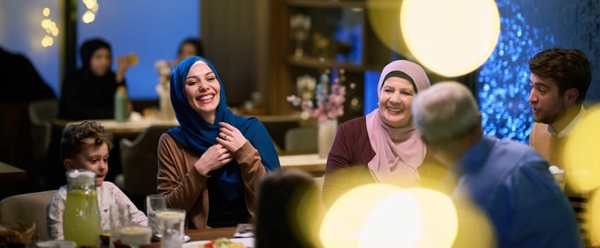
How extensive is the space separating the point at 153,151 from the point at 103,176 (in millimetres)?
2586

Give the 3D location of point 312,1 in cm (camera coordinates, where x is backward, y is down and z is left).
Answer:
(-714, -106, -11)

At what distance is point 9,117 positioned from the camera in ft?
23.4

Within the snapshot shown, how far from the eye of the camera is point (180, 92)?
343 cm

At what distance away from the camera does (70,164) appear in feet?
9.42

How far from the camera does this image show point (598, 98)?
364 cm

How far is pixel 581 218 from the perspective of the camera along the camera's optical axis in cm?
309

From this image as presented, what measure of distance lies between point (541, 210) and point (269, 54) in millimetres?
5783

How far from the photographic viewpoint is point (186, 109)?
3.43 meters

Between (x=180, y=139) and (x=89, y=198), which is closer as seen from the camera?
(x=89, y=198)

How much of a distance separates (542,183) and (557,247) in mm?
178

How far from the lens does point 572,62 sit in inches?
124

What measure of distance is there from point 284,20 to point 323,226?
5.61m

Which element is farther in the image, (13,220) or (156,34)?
(156,34)

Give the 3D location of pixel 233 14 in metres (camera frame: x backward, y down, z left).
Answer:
(-8.43, -1.13, 0.68)

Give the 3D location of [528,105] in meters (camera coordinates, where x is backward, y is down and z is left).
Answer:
(-4.03, -0.09, -1.12)

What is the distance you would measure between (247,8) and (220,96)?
16.3 ft

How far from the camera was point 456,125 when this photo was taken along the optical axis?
221cm

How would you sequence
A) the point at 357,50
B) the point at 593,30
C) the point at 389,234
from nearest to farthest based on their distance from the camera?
the point at 389,234 → the point at 593,30 → the point at 357,50

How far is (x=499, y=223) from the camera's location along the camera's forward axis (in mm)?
2188

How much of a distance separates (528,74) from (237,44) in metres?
4.81

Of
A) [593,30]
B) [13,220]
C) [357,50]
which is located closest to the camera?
[13,220]
